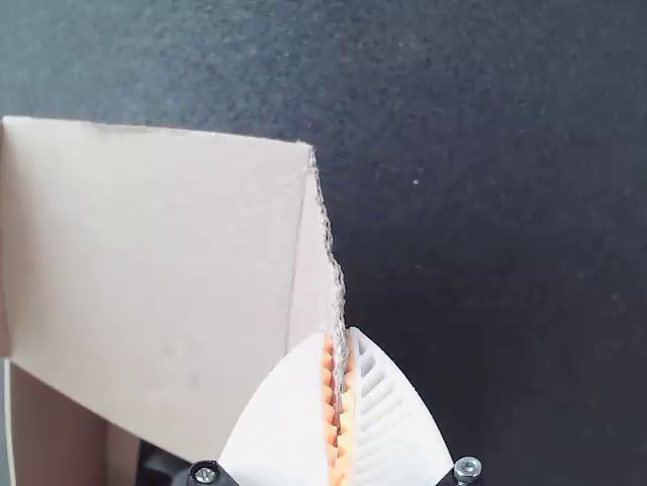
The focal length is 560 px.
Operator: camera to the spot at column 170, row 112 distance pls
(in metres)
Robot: Roughly 0.319 m.
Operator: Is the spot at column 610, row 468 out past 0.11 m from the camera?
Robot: Yes.
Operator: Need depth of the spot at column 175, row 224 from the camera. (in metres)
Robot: Roughly 0.212 m.
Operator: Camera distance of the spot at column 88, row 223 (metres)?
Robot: Roughly 0.227 m.
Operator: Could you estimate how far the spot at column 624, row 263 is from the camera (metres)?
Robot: Roughly 0.231 m.
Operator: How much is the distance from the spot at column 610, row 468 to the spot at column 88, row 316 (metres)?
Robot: Roughly 0.263 m.
